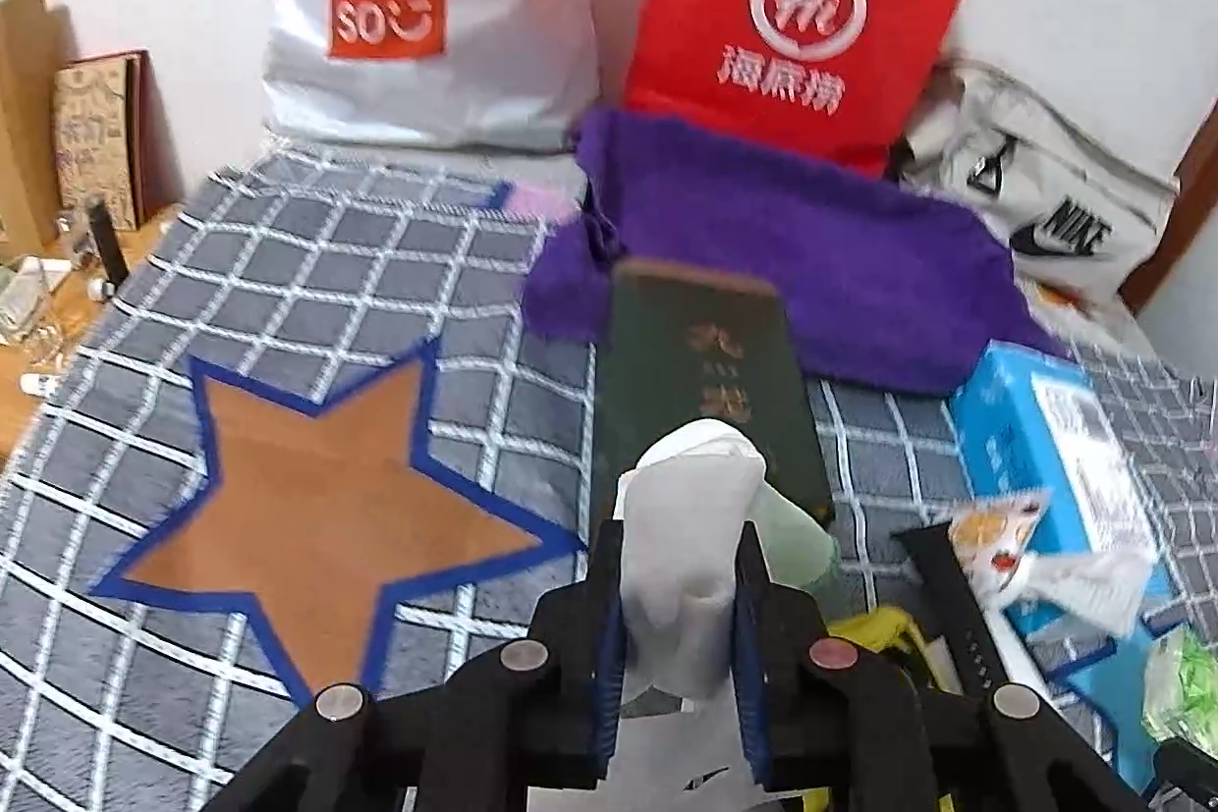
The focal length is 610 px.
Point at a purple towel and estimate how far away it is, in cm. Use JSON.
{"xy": [812, 255], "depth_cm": 40.8}
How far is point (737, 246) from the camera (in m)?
0.39
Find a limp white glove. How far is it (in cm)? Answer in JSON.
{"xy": [690, 491], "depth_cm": 10.8}
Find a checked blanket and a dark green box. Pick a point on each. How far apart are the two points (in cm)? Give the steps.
Checked blanket: pixel (311, 295), depth: about 27.2 cm
Dark green box: pixel (704, 383), depth: about 21.7 cm
Offset across the image: about 20.6 cm
Depth offset = 27.2 - 21.7 = 5.5 cm
Distance = sqrt(offset across the image^2 + depth offset^2) = sqrt(20.6^2 + 5.5^2) = 21.3 cm
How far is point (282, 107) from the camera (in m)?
0.34
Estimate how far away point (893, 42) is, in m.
0.38
